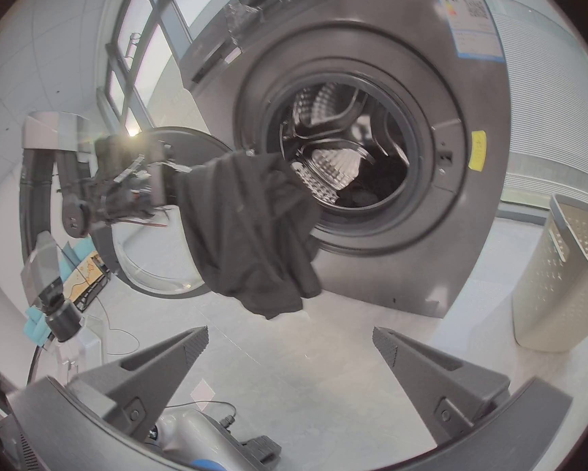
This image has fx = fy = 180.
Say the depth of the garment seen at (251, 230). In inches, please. 7.8 inches.
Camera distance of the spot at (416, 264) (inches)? 13.1 inches.
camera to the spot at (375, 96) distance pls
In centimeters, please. 19.3 centimeters.
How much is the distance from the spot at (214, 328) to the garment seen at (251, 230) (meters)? 0.661 meters.
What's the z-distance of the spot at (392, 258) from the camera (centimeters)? 35.8 centimeters.
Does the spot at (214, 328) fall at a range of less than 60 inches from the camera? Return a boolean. True
